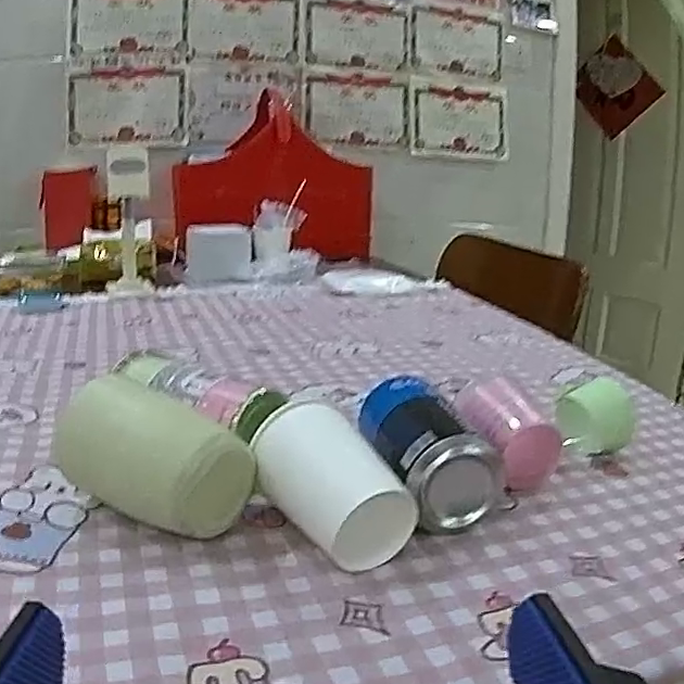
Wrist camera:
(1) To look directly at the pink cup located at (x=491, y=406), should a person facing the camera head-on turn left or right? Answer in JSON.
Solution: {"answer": "left"}
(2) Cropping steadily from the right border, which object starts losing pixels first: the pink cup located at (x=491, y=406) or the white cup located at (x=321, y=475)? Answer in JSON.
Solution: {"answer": "the pink cup"}
